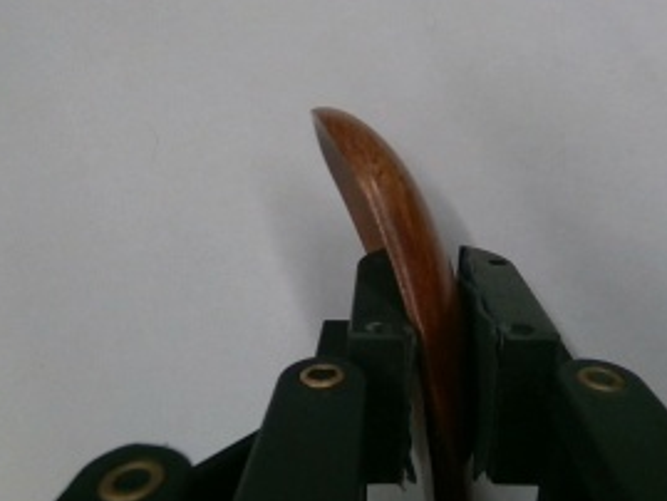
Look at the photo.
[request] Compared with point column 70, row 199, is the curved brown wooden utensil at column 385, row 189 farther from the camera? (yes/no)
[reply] No.
